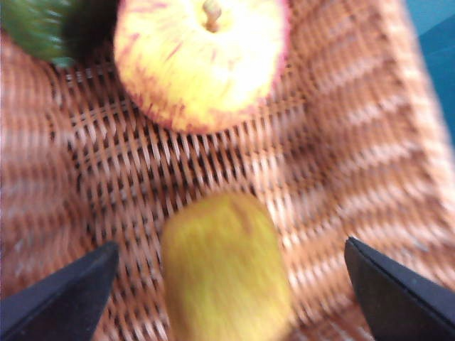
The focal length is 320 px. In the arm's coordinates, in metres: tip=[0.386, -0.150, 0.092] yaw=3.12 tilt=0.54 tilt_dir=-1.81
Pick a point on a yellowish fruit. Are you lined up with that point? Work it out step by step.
Yellowish fruit: at (224, 273)
Where the gripper would land: (235, 248)
Gap right in the image ≈ -0.005 m
Gap up in the image ≈ -0.009 m
Image right, in the arm's axes = (cos(yaw), sin(yaw)) = (cos(3.12), sin(3.12)) = (-1.000, 0.022)
Image up, in the arm's axes = (-sin(yaw), cos(yaw)) = (-0.022, -1.000)
Move = gap right × image right + gap up × image up = -0.005 × (-1.000, 0.022) + (-0.009) × (-0.022, -1.000) = (0.005, 0.009) m
Goal = tip + move = (0.386, -0.150) + (0.005, 0.009) = (0.391, -0.141) m
Length of the move = √(0.005² + 0.009²) = 0.010 m
Lined up (within 0.02 m)? 0.010 < 0.02, so yes
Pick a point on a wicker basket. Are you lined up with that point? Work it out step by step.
Wicker basket: at (341, 142)
Where the gripper would land: (235, 248)
Gap right in the image ≈ 0.062 m
Gap up in the image ≈ 0.052 m
Image right, in the arm's axes = (cos(yaw), sin(yaw)) = (cos(3.12), sin(3.12)) = (-1.000, 0.022)
Image up, in the arm's axes = (-sin(yaw), cos(yaw)) = (-0.022, -1.000)
Move = gap right × image right + gap up × image up = 0.062 × (-1.000, 0.022) + 0.052 × (-0.022, -1.000) = (-0.063, -0.051) m
Goal = tip + move = (0.386, -0.150) + (-0.063, -0.051) = (0.323, -0.201) m
Length of the move = √((-0.063)² + (-0.051)²) = 0.081 m
Lined up (within 0.02 m)? 0.081 ≥ 0.02, so no
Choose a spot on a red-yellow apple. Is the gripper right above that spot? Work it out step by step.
Red-yellow apple: at (202, 60)
Where the gripper would land: (235, 248)
Gap right in the image ≈ -0.013 m
Gap up in the image ≈ 0.066 m
Image right, in the arm's axes = (cos(yaw), sin(yaw)) = (cos(3.12), sin(3.12)) = (-1.000, 0.022)
Image up, in the arm's axes = (-sin(yaw), cos(yaw)) = (-0.022, -1.000)
Move = gap right × image right + gap up × image up = -0.013 × (-1.000, 0.022) + 0.066 × (-0.022, -1.000) = (0.012, -0.066) m
Goal = tip + move = (0.386, -0.150) + (0.012, -0.066) = (0.398, -0.216) m
Length of the move = √(0.012² + (-0.066)²) = 0.067 m
Lined up (within 0.02 m)? 0.067 ≥ 0.02, so no
